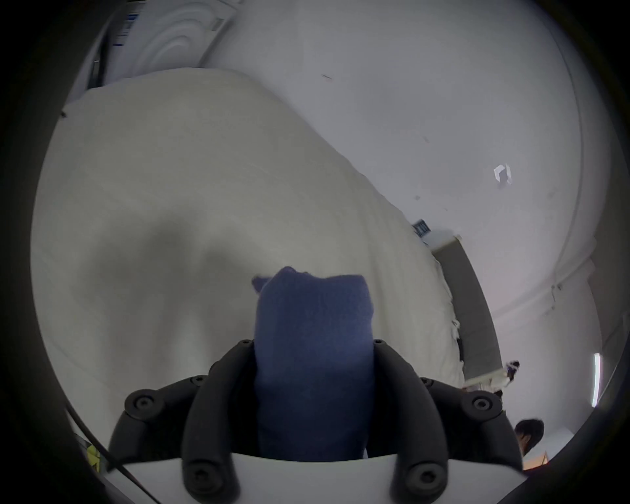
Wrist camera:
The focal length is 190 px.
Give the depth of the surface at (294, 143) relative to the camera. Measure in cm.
51 centimeters
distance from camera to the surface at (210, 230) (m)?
0.21 meters
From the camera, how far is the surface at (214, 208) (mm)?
230 millimeters
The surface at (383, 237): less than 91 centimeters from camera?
Yes
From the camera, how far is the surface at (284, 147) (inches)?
18 inches
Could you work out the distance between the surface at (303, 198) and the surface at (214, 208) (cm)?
21 centimeters
